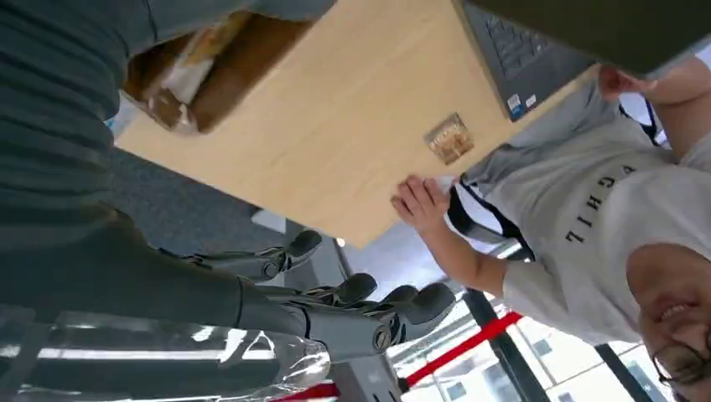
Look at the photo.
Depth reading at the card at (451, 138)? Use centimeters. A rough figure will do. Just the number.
54
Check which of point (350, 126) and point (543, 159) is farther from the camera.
point (543, 159)
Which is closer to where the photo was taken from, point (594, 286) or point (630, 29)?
point (630, 29)
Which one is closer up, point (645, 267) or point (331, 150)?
point (331, 150)
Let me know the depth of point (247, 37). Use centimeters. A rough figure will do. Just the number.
21
